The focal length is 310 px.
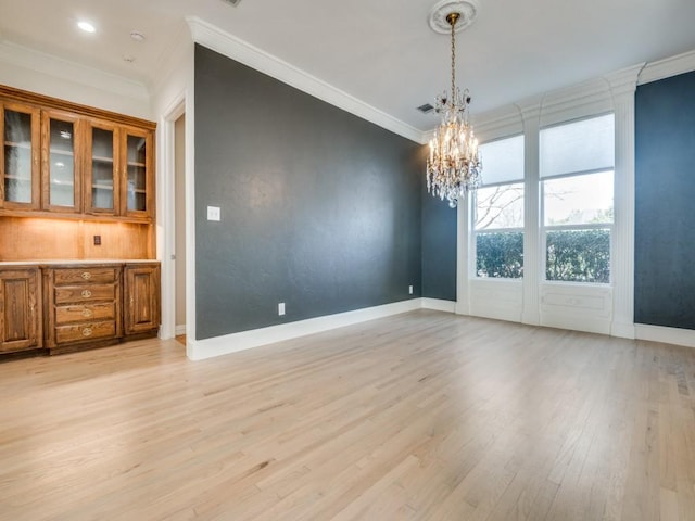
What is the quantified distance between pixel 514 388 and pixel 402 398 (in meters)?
0.87

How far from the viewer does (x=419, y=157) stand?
18.3ft

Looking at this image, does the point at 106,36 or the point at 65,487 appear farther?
the point at 106,36

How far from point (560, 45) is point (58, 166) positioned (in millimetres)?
5201

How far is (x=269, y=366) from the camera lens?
2705 millimetres

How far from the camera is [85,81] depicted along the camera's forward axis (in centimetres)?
345

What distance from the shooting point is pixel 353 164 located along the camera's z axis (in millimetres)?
4332

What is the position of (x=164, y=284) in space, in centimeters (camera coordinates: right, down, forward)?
(-208, 28, 357)

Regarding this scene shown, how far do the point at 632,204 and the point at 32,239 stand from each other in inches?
261

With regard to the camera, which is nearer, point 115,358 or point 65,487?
point 65,487

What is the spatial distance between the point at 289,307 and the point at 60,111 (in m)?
3.03

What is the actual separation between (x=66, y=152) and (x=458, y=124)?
397 cm

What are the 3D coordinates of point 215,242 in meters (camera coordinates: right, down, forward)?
(-1.25, -0.17, 2.97)

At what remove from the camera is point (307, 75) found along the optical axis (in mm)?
3631

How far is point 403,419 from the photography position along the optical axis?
187cm

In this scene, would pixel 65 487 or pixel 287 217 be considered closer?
pixel 65 487

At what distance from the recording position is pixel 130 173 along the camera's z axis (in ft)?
11.9

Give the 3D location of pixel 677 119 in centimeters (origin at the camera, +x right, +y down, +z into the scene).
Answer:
(360, -154, 343)

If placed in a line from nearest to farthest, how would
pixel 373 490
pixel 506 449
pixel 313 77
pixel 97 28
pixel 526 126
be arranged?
pixel 373 490 → pixel 506 449 → pixel 97 28 → pixel 313 77 → pixel 526 126

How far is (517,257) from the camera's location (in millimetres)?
4594

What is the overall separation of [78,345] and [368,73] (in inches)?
166

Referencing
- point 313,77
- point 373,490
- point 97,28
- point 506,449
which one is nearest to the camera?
point 373,490

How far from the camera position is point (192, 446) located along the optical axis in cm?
159
